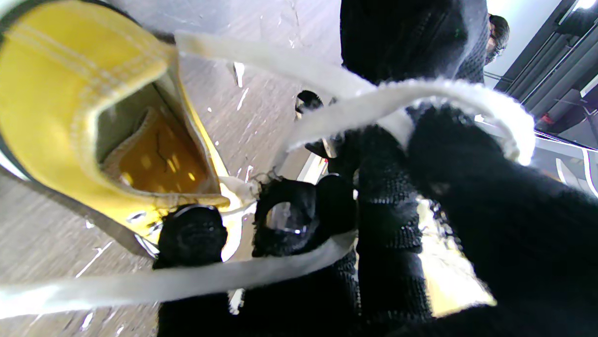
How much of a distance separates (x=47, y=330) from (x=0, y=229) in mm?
80

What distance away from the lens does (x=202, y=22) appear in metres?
0.196

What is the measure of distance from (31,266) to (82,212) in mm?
33

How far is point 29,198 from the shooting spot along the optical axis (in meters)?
0.119

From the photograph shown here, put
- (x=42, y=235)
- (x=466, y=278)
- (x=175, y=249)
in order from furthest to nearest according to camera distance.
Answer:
(x=466, y=278), (x=42, y=235), (x=175, y=249)

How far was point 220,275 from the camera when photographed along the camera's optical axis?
88 mm

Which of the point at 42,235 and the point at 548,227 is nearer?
the point at 548,227

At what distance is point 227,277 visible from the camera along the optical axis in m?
0.088

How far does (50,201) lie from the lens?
0.424 ft

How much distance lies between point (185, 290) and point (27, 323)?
124mm

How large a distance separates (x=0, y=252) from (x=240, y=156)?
239 mm

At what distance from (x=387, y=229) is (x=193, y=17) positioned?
0.607 feet

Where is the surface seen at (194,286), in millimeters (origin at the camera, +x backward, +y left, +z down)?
(-87, 35, 39)

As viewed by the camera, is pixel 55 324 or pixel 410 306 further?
pixel 55 324

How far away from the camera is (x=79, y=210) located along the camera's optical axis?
146mm

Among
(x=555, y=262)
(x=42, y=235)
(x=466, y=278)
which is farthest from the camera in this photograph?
(x=466, y=278)

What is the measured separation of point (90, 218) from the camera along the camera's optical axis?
0.155 m

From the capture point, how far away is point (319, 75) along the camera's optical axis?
9.9 cm

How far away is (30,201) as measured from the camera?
12.0 cm

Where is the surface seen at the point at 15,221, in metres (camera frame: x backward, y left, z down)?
(-0.116, 0.127, 0.024)

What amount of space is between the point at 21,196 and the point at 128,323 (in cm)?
17.0

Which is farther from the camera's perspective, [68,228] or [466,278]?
[466,278]

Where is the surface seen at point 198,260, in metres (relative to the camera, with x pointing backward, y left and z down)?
(-0.089, 0.034, 0.031)
